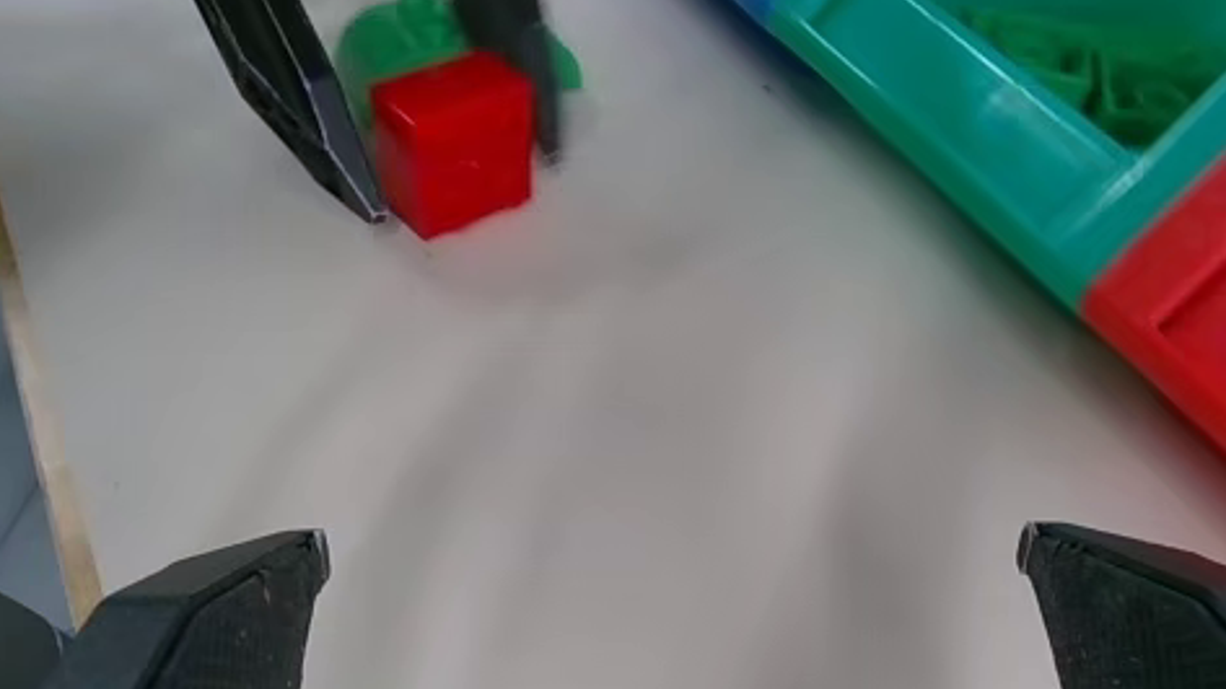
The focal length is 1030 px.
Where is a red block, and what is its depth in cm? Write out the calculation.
Location: (452, 120)
Opposite edges: (376, 168), (530, 120)
Span in the image = sqrt((530 - 376)^2 + (168 - 120)^2) = 161 px
Real span: about 3.7 cm
Distance = focal length * real span / span in the image = 1030 * 3.7 / 161 = 23.7 cm
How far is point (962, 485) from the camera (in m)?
0.198
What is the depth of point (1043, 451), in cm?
20.5
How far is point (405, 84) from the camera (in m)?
0.224
